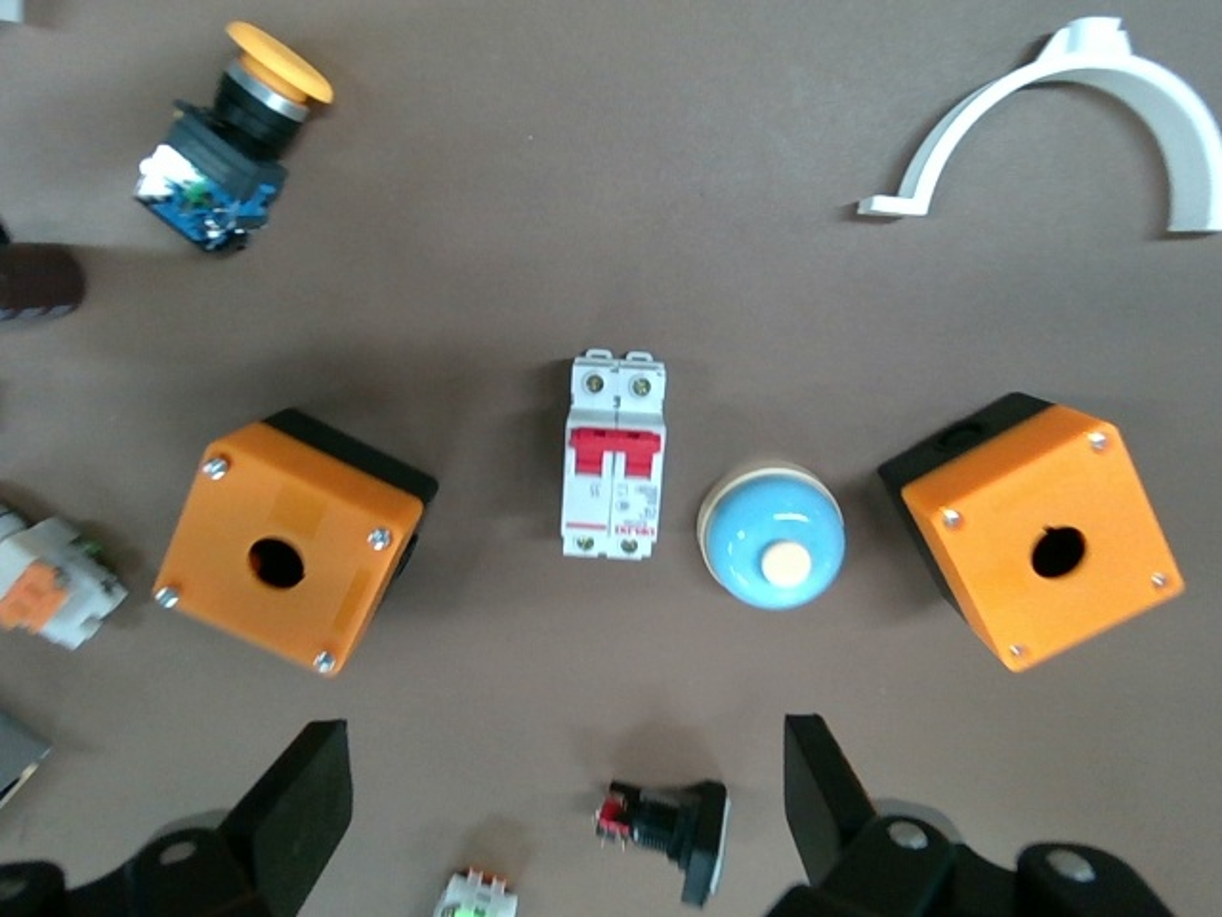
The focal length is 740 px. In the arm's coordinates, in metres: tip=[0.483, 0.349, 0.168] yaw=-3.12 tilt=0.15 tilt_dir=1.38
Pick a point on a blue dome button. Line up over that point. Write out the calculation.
Blue dome button: pixel (770, 537)
Going straight down, the gripper lands at: (592, 542)
Gap right in the image ≈ 0.070 m
Gap up in the image ≈ -0.009 m
Image right, in the arm's axes = (cos(yaw), sin(yaw)) = (cos(-3.12), sin(-3.12)) = (-1.000, -0.022)
Image up, in the arm's axes = (-sin(yaw), cos(yaw)) = (0.022, -1.000)
Move = gap right * image right + gap up * image up = 0.070 * (-1.000, -0.022) + (-0.009) * (0.022, -1.000) = (-0.070, 0.007) m
New position = tip + move = (0.483, 0.349) + (-0.070, 0.007) = (0.413, 0.356) m
Distance to move = sqrt((-0.070)^2 + 0.007^2) = 0.070 m
Lined up to begin with (within 0.02 m)? 0.070 >= 0.02, so no
